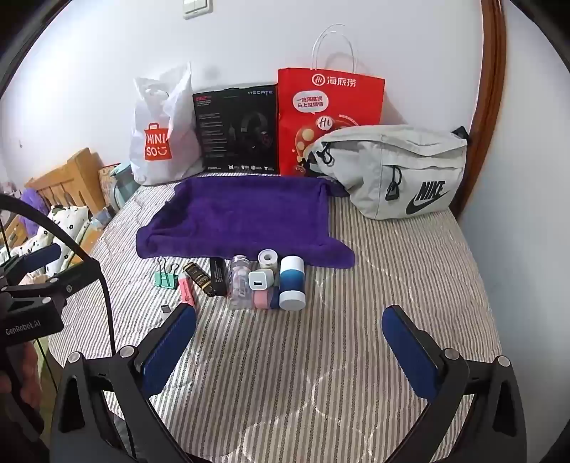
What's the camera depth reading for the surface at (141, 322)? 10.7 inches
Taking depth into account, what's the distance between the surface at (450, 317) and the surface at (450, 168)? 12.8 inches
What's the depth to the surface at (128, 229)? 16.7 inches
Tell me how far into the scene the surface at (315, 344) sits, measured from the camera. 10.4 inches
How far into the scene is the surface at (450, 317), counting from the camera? 10.8 inches
